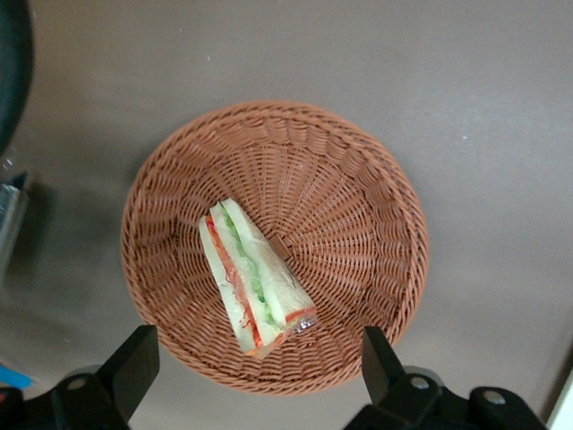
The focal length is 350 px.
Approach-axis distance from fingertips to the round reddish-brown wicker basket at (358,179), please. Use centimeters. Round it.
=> Looks like 19 cm.
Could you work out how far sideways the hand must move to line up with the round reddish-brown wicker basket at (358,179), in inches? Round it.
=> My estimate is 3 in right.
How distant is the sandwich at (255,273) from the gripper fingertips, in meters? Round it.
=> I'd put it at 0.13 m.
